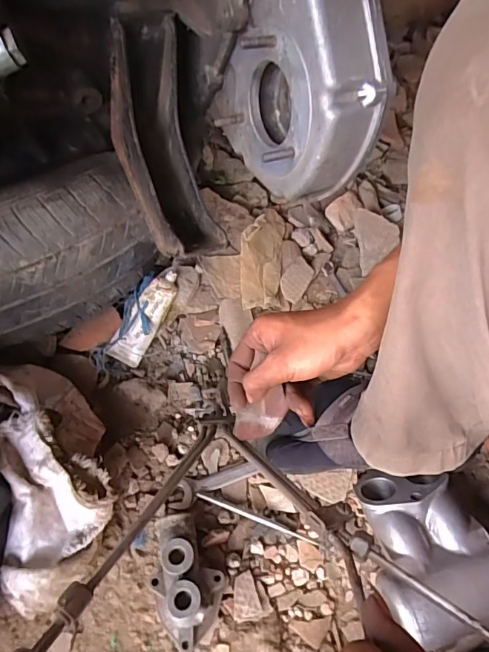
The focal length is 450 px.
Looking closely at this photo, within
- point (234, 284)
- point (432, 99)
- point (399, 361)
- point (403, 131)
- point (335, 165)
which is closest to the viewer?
point (432, 99)

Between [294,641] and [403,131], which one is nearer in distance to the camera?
[294,641]

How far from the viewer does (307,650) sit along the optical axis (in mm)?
449

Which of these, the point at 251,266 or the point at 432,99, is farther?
the point at 251,266

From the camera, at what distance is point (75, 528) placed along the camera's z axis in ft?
1.485

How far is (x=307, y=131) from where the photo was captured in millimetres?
367

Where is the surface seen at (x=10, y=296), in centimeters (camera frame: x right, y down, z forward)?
(-23.6, -2.9, 45.6)

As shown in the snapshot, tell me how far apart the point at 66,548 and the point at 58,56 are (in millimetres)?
456

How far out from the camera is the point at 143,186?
0.473m

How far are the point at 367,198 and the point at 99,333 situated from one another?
437 mm

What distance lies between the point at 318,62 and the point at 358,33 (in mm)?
39

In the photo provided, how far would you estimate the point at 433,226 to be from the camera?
214 millimetres

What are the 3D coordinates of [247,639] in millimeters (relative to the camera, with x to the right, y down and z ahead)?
(3, 311, 439)

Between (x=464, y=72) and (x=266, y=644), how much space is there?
0.493 metres

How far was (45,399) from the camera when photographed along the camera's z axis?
49.1 centimetres

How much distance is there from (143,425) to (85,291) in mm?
169

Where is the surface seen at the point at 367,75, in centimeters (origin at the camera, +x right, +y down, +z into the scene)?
(9.2, -18.7, 34.5)

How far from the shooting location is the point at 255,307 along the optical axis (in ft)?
1.937

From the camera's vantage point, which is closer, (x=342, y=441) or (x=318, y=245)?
(x=342, y=441)

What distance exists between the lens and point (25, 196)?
17.46 inches

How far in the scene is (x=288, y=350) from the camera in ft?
1.184

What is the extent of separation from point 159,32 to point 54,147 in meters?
0.172

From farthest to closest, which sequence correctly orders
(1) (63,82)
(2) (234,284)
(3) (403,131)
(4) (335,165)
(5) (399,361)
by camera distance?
(3) (403,131) > (2) (234,284) > (1) (63,82) > (4) (335,165) > (5) (399,361)
